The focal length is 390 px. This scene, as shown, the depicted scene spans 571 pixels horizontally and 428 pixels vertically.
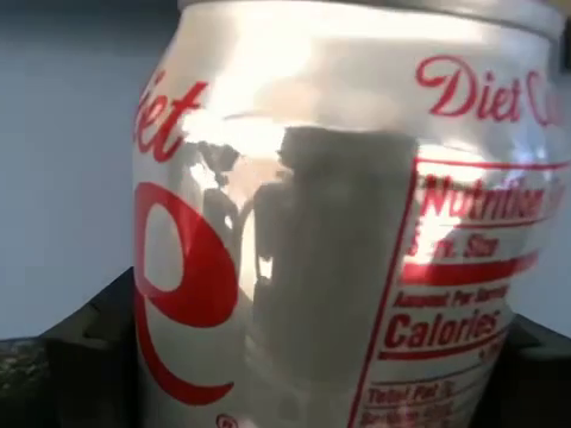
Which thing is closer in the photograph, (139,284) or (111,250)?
(139,284)

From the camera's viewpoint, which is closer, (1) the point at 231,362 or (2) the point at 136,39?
(1) the point at 231,362

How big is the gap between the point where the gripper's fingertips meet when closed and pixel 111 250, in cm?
8.0

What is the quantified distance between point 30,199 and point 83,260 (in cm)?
3.3

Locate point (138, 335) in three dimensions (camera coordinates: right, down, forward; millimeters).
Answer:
(-26, 21, 65)

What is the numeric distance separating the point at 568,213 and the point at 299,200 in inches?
5.43

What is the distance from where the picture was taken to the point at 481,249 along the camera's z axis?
0.174ft

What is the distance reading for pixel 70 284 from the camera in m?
0.145

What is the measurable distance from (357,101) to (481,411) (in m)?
0.058

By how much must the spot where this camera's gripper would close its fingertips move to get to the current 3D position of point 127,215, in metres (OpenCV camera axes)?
(-0.064, -0.018, 0.036)

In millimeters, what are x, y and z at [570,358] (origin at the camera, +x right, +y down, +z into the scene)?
(39, 20, 55)

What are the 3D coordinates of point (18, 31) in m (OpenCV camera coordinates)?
(-0.109, -0.074, 0.148)

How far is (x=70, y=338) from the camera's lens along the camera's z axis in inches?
2.28

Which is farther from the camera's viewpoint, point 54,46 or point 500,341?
point 54,46

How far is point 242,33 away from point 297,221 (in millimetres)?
28

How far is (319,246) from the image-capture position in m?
0.051

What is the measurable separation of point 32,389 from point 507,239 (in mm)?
60

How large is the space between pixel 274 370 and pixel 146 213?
30mm

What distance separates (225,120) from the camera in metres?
0.052

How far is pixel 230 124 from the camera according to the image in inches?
2.03

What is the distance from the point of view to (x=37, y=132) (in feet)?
0.481

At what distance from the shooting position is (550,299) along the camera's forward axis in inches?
5.66

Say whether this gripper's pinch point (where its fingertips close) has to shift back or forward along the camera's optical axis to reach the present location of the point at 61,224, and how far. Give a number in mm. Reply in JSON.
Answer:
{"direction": "forward", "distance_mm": 36}

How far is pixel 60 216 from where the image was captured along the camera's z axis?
14.6 cm

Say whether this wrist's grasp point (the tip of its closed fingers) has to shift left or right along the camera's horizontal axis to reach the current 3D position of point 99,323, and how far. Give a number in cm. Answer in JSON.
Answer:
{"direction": "left", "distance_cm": 3.6}
